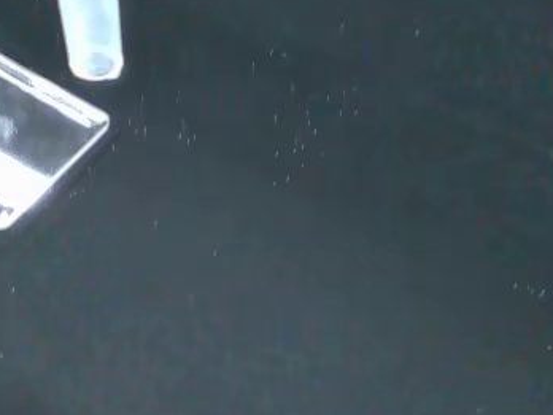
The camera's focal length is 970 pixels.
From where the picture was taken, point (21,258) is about 44.3cm away.
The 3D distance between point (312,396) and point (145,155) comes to 15.5cm.
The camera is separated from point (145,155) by 50.3cm.
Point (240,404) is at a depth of 42.5cm.
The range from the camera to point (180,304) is 45.0cm.
